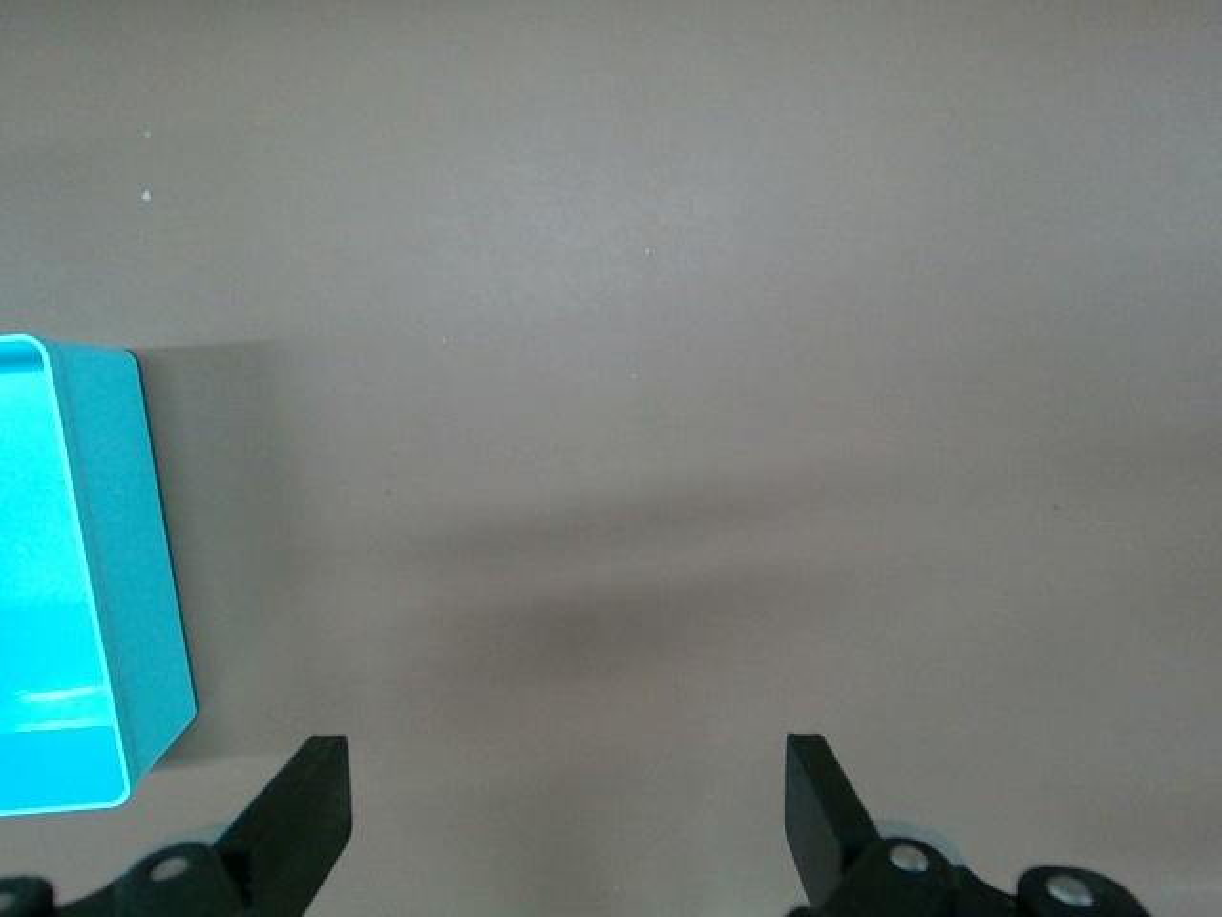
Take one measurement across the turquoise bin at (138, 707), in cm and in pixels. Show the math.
Actual size ~ 31.3 cm
Opposite edges: (98, 348), (98, 807)
Size in the image = 807 - 348 = 459 px
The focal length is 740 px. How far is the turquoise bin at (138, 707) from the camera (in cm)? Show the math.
Distance from the camera = focal length * actual size / size in the image = 740 * 31.3 / 459 = 50.5 cm
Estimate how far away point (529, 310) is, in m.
0.550
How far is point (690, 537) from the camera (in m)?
0.579
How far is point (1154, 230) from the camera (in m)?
0.543
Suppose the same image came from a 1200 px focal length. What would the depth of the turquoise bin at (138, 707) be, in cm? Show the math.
Distance from the camera = focal length * actual size / size in the image = 1200 * 31.3 / 459 = 81.8 cm
